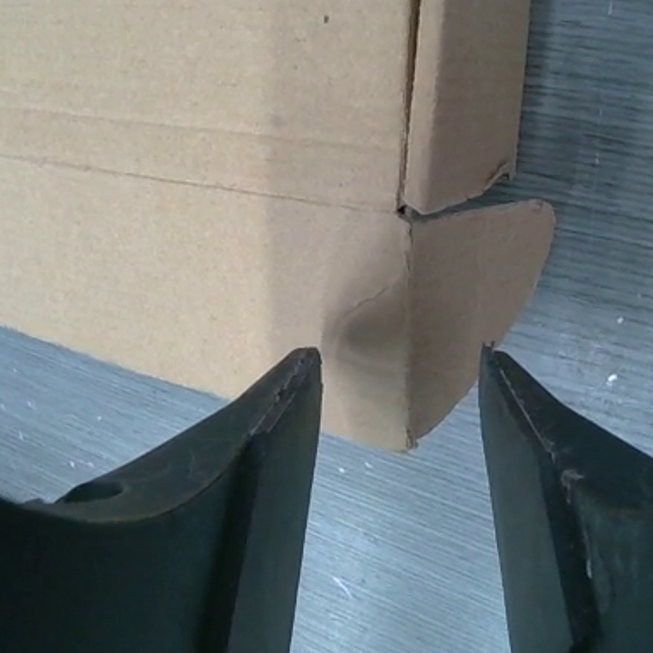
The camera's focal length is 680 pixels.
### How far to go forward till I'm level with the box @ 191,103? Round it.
Around 0.04 m forward.

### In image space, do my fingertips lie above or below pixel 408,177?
The fingertips appear below pixel 408,177 in the image.

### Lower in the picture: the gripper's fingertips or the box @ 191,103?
The gripper's fingertips are lower in the picture.

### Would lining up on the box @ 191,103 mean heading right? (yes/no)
no

